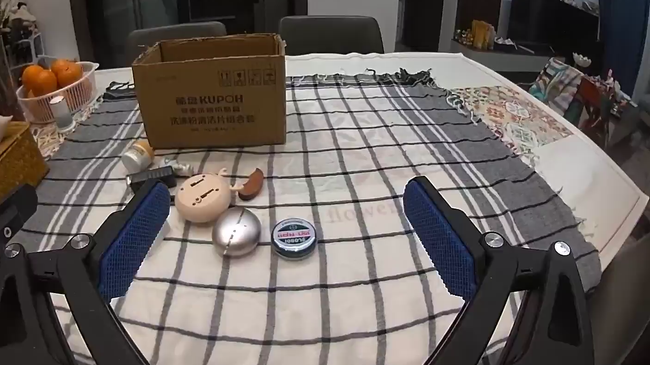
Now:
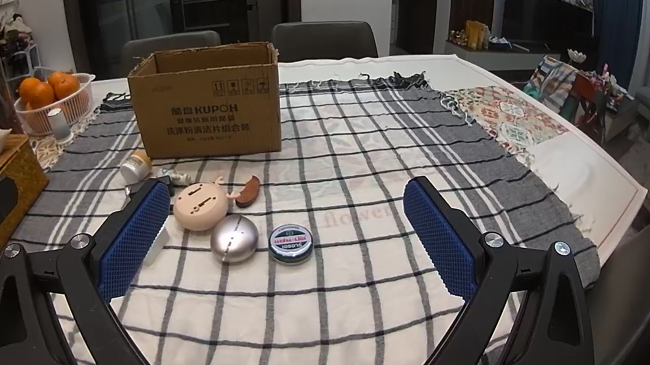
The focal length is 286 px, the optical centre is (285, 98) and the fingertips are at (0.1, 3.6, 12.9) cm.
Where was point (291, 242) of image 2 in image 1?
[295, 236]
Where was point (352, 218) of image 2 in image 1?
[356, 214]
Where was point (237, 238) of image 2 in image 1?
[240, 231]
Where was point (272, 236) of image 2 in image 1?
[276, 230]
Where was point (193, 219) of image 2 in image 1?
[194, 211]
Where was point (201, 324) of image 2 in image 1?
[201, 319]
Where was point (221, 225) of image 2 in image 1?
[223, 218]
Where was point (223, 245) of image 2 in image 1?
[225, 238]
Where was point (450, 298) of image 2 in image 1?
[450, 298]
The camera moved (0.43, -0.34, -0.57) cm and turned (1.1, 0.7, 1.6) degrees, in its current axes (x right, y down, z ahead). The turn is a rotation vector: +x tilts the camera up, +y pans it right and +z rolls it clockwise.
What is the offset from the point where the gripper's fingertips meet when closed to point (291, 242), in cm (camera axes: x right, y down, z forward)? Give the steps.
Match in image 1: (295, 236)
Lens distortion: too large to triangulate
Estimated depth ≈ 27.8 cm
Right of the camera ≈ 0.7 cm
Down from the camera ≈ 15.4 cm
Offset = (right, down, depth) - fingertips = (0.7, 15.4, 27.8) - (0.1, 3.6, 12.9) = (0.6, 11.8, 14.9) cm
Is that point where the fingertips would close? no
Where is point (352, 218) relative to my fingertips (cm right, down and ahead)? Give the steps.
Match in image 1: (356, 214)
Lens distortion: small
Without the rotation = (356, 214) rotated by (-1.1, -0.7, -1.6) degrees = (356, 218)
Shift in x = 356 - 352 = 4 px, too small to triangulate
Estimated depth ≈ 32.6 cm
Right of the camera ≈ 8.3 cm
Down from the camera ≈ 15.0 cm
Offset = (right, down, depth) - fingertips = (8.3, 15.0, 32.6) - (0.1, 3.6, 12.9) = (8.2, 11.4, 19.7) cm
Is that point where the fingertips would close? no
